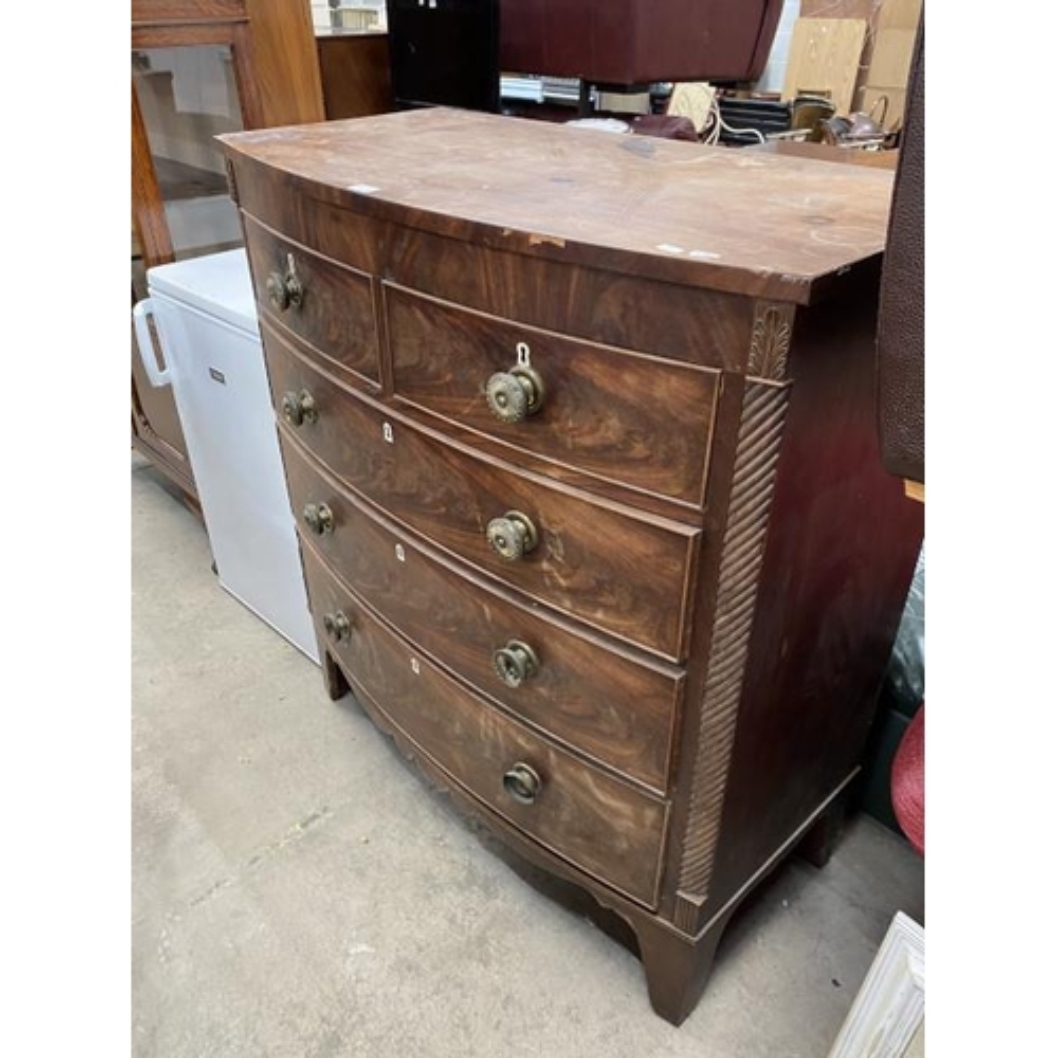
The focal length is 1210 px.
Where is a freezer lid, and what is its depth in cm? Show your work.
Location: (210, 286)
Endpoints: (149, 269), (254, 303)
Apparent size = √((254 − 149)² + (303 − 269)²) = 110 px
True size ≈ 24.5 cm
Depth = focal length × true size / apparent size = 1210 × 24.5 / 110 = 269.5 cm
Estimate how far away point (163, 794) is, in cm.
257.8
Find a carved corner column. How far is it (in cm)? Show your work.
Location: (737, 599)
Endpoints: (690, 934), (775, 303)
Apparent size = √((775 − 690)² + (934 − 303)²) = 637 px
True size ≈ 83.0 cm
Depth = focal length × true size / apparent size = 1210 × 83.0 / 637 = 157.7 cm
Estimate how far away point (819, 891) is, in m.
2.321
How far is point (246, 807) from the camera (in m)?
2.543
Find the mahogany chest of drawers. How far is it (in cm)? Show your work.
Location: (591, 483)
Endpoints: (439, 108), (743, 896)
Apparent size = √((743 − 439)² + (896 − 108)²) = 845 px
True size ≈ 123.4 cm
Depth = focal length × true size / apparent size = 1210 × 123.4 / 845 = 176.7 cm
